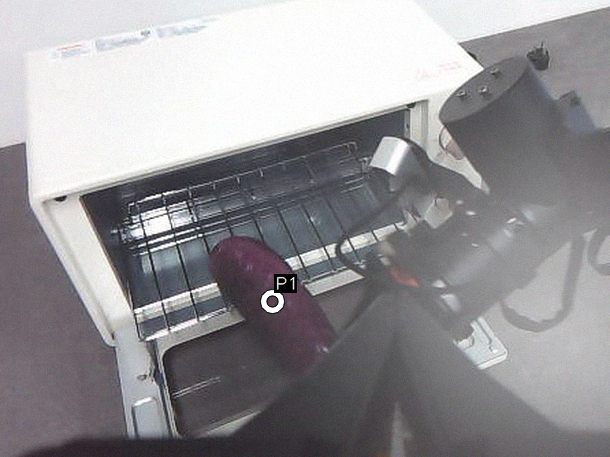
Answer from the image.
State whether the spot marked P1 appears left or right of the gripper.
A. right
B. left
B

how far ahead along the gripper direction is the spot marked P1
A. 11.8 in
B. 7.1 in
A

